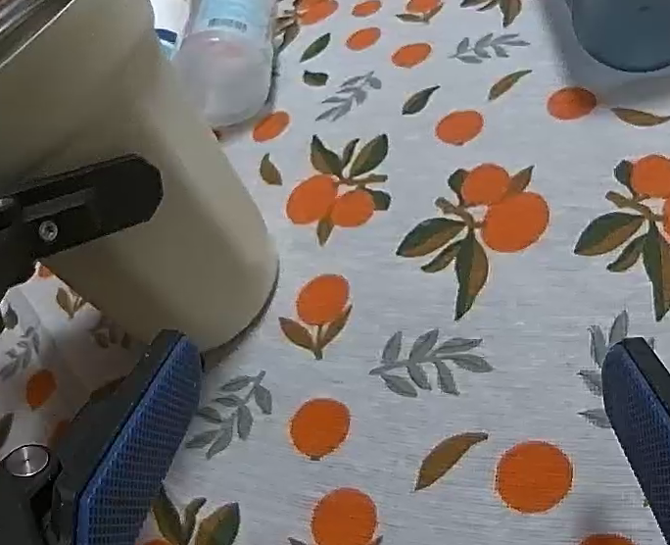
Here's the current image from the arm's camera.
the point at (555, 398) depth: 0.165 meters
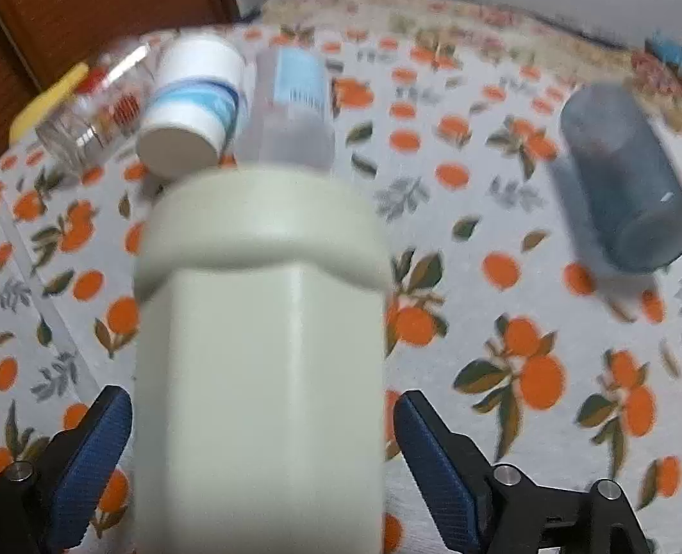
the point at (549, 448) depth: 0.143 meters
